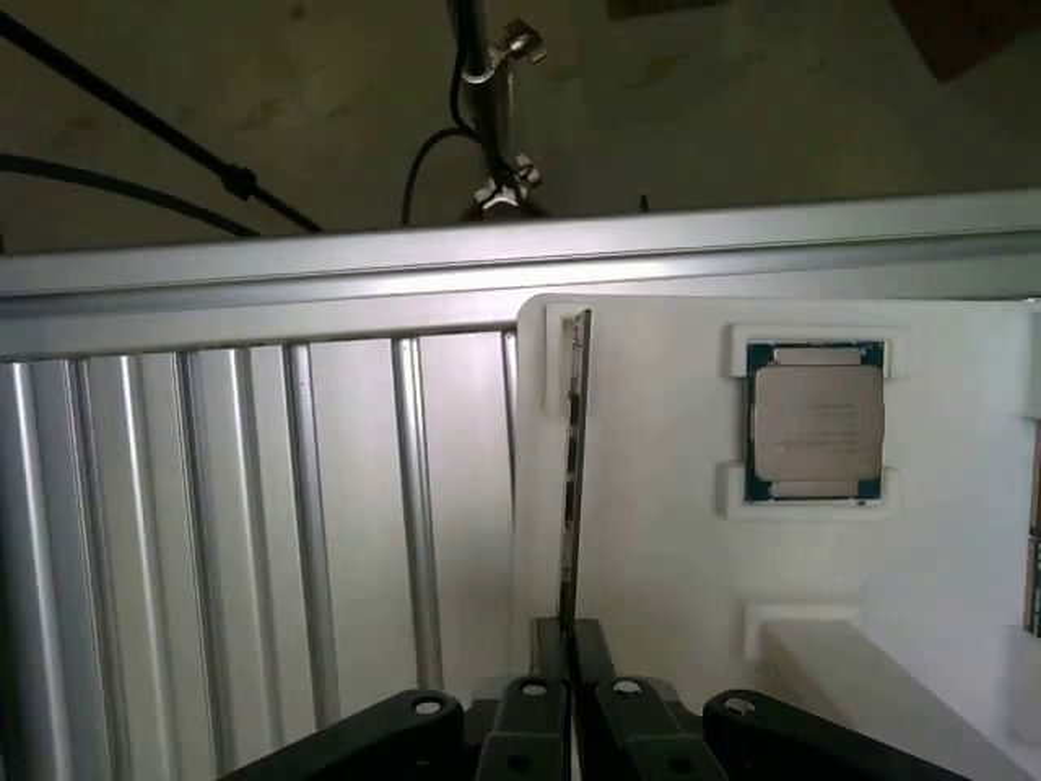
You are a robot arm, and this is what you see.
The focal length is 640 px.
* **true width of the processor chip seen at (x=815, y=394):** 0.043 m.
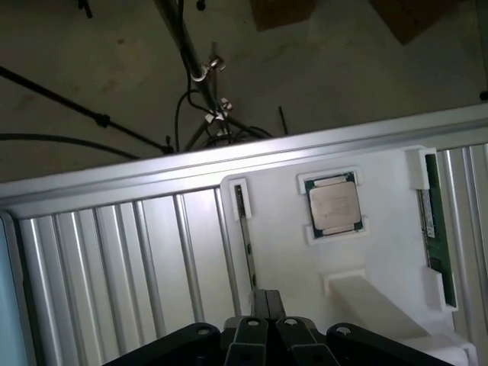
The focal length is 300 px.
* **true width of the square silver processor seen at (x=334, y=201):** 0.042 m.
